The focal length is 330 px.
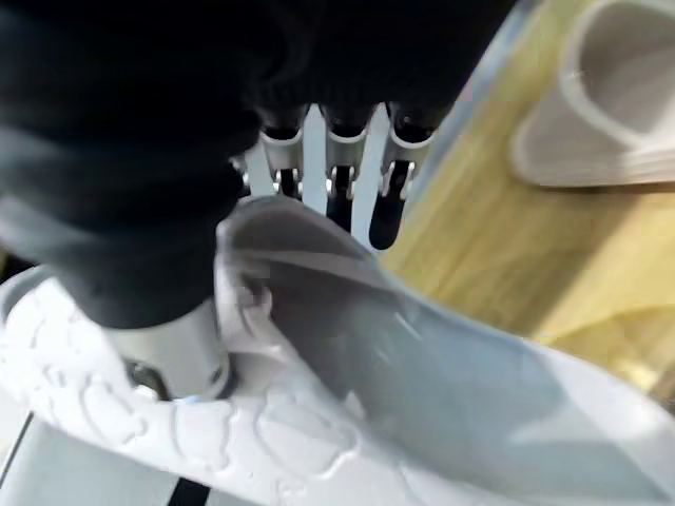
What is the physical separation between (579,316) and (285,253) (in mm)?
199

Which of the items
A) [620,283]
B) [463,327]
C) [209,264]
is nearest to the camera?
[209,264]

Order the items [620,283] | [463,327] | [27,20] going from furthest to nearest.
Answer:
[620,283] → [463,327] → [27,20]

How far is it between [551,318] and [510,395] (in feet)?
0.392

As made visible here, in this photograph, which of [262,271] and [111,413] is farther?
[262,271]

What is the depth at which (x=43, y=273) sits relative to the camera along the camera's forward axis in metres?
0.114

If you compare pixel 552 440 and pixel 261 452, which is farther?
pixel 552 440

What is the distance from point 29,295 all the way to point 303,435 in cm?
9.9

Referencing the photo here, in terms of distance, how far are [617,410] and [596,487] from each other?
0.033 m

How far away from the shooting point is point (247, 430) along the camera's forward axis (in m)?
0.092

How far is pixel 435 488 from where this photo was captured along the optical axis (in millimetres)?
92

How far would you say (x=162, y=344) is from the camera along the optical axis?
6.9 cm

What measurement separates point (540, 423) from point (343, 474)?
0.096 m

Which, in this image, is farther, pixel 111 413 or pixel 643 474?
pixel 643 474

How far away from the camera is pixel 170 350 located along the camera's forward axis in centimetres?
7.1

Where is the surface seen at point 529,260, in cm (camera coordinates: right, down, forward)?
(16.3, -0.6, 26.1)

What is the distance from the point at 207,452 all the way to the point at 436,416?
86mm

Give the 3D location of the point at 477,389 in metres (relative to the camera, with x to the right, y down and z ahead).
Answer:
(0.065, 0.050, 0.140)

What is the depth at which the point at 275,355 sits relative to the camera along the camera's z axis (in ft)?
0.322

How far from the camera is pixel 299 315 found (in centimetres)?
13.2

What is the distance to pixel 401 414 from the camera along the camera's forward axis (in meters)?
0.127

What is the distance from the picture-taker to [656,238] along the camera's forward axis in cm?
18.7

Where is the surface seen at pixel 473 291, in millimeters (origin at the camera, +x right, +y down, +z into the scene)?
(139, 21, 306)
